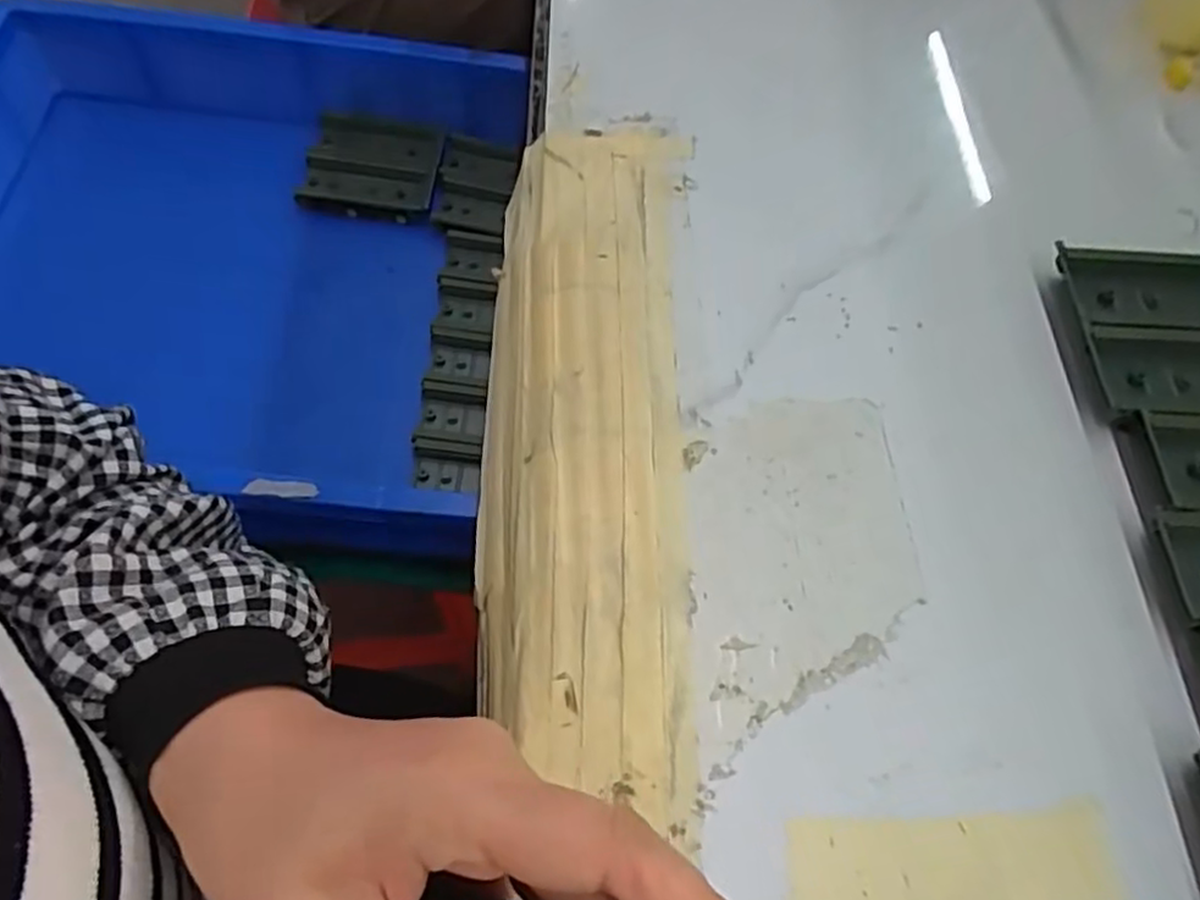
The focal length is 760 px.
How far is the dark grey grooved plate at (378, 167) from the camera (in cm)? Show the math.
Edges: (305, 158), (437, 179)
Actual size ≈ 10.1 cm
Size in pixels = √((437 − 305)² + (179 − 158)²) = 134 px
Distance = focal length × actual size / size in pixels = 760 × 10.1 / 134 = 57.3 cm
